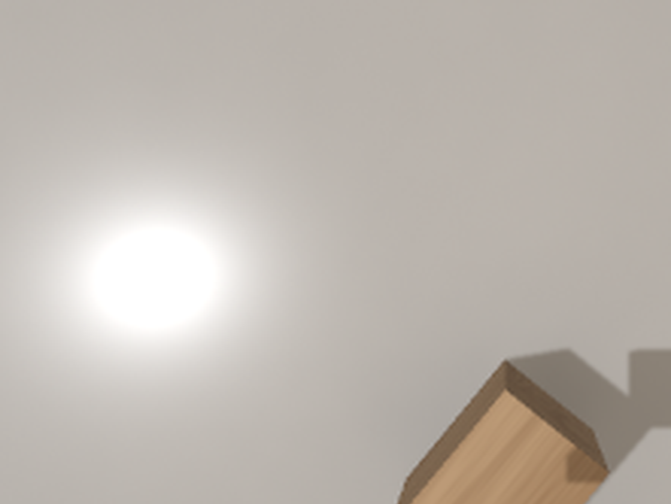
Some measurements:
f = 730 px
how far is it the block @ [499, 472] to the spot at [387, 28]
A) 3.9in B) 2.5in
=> A
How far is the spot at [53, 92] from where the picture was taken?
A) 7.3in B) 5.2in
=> A
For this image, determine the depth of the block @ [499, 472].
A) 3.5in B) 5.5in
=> B
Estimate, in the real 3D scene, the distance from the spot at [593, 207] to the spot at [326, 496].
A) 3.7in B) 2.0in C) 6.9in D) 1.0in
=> A
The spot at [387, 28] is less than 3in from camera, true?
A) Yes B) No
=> B
